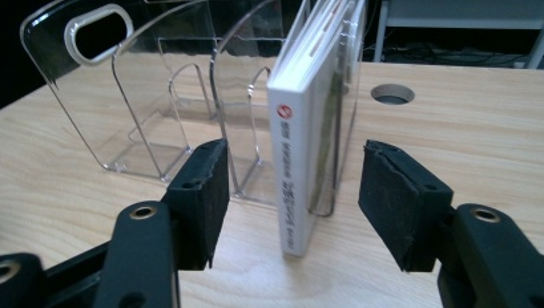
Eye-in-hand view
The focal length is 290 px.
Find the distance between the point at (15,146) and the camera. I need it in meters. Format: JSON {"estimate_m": 0.353}
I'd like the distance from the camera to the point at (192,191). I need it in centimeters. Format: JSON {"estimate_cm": 7.1}
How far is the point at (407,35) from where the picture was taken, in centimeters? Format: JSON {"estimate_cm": 190.6}
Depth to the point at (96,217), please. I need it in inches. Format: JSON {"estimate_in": 10.0}
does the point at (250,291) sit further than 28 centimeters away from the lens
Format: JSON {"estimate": false}
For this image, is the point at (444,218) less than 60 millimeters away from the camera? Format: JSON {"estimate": false}
